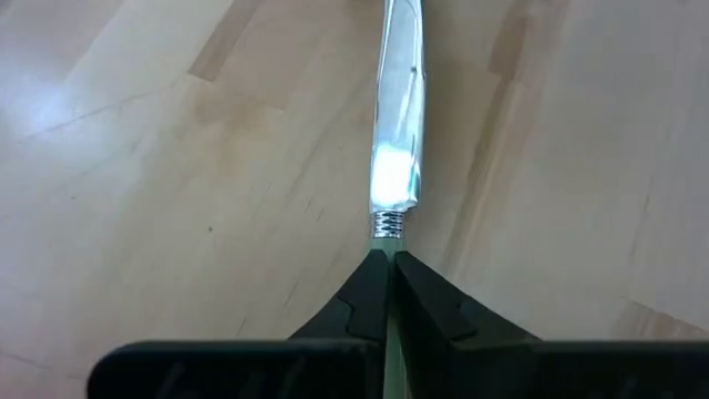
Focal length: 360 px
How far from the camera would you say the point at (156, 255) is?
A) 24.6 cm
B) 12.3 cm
B) 12.3 cm
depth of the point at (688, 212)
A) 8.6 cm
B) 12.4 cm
B) 12.4 cm
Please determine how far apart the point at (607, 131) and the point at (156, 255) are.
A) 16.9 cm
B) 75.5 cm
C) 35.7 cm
A) 16.9 cm
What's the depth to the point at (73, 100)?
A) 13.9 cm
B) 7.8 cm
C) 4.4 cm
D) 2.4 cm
A) 13.9 cm
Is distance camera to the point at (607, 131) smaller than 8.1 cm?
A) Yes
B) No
B) No
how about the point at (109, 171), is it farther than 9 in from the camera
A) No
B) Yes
A) No
